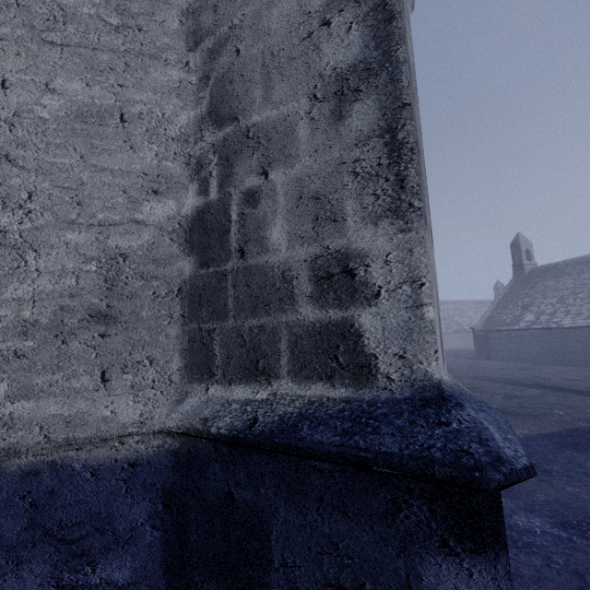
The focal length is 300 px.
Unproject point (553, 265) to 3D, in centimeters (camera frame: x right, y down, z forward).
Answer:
(2520, -292, 2875)

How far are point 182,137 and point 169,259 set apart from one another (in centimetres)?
85

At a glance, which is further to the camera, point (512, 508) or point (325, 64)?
point (512, 508)

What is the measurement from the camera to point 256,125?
1.71 m

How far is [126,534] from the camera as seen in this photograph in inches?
57.4

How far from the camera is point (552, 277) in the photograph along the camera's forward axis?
2734cm

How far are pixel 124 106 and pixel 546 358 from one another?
31.1m

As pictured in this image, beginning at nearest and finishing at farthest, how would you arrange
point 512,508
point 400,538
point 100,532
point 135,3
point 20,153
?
point 400,538 < point 100,532 < point 20,153 < point 135,3 < point 512,508

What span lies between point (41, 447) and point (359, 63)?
242cm

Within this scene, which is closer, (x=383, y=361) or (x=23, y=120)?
(x=383, y=361)

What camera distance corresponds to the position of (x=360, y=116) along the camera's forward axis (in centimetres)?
138

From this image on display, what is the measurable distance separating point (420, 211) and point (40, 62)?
8.08 ft

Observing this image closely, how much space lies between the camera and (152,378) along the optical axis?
1.73m

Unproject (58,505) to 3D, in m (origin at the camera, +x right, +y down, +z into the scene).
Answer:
(-1.12, 1.00, 1.40)

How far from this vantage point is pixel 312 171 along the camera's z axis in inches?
58.3

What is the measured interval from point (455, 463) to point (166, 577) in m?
1.57

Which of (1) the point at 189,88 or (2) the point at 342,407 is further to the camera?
(1) the point at 189,88

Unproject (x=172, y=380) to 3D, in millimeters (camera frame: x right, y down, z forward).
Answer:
(-725, 506, 1751)

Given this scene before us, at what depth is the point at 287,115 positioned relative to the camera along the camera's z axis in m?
1.59

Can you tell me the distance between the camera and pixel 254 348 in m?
1.55

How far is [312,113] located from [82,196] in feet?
4.73

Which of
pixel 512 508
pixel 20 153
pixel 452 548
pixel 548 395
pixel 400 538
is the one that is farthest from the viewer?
pixel 548 395

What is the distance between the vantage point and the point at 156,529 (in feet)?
4.89
